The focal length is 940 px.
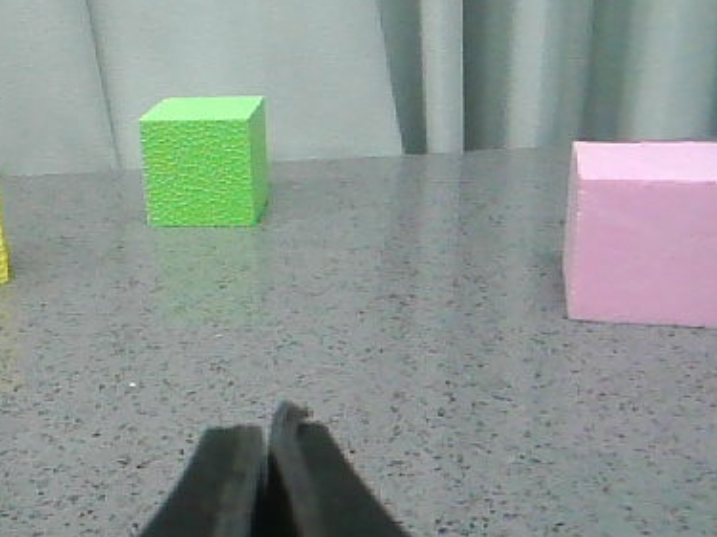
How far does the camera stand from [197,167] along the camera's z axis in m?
0.498

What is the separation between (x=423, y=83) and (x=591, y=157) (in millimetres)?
272

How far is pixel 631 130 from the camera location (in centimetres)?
68.1

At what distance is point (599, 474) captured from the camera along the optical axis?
286 millimetres

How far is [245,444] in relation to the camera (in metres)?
0.112

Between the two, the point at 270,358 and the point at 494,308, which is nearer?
the point at 270,358

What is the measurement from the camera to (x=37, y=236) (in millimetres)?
503

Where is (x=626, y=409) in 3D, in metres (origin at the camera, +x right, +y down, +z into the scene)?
(0.088, 0.047, 0.322)

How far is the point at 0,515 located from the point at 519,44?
0.489 m

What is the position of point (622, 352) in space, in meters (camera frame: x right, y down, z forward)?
(0.097, 0.031, 0.362)

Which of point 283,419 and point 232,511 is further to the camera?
point 283,419

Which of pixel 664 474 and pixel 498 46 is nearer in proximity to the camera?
pixel 664 474

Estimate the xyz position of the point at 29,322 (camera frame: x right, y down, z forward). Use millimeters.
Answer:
(-141, 23, 393)

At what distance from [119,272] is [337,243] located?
0.366ft

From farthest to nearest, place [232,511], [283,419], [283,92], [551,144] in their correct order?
[551,144] → [283,92] → [283,419] → [232,511]

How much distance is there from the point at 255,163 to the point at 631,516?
30.8 cm

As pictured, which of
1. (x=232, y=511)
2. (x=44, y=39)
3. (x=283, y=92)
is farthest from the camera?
(x=283, y=92)

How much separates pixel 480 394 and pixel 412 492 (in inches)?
2.56

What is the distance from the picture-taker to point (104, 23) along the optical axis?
607 millimetres

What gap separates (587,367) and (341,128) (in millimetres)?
337

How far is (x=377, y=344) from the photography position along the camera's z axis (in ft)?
1.209

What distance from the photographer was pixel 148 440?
0.990ft

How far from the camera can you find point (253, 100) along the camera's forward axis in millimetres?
533
